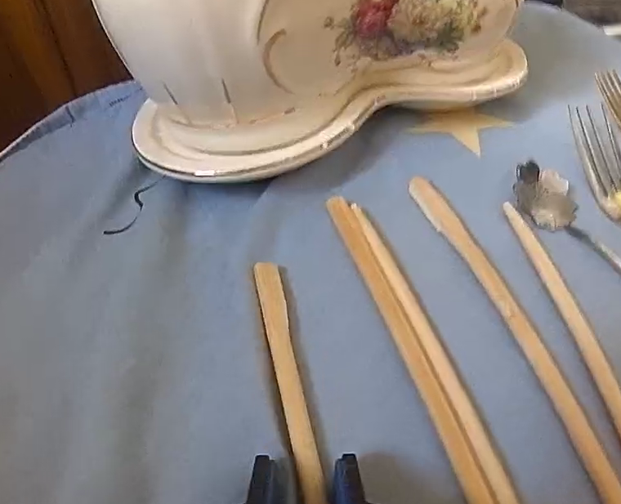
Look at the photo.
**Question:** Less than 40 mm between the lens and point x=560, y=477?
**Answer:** nope

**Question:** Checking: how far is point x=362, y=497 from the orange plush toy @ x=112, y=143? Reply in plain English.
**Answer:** I can't tell, because I don't see any orange plush toy.

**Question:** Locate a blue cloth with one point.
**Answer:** x=112, y=324

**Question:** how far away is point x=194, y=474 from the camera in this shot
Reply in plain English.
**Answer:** Maybe 122 mm.

